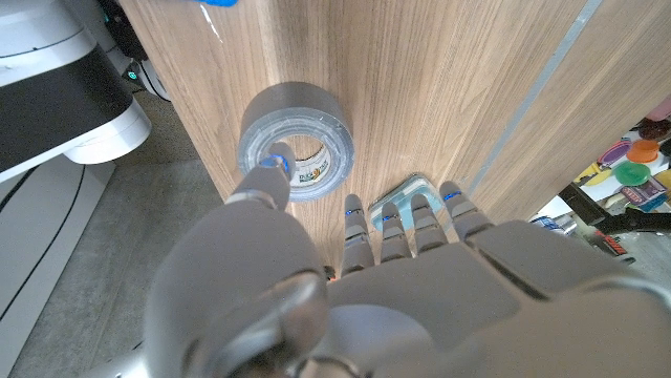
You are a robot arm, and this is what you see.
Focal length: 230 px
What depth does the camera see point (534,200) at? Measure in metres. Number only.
0.556
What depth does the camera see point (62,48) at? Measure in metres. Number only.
0.330
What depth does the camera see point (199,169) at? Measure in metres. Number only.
1.215
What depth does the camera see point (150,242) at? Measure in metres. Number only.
1.025
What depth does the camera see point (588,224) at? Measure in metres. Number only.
0.548
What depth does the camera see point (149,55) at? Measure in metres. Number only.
0.213
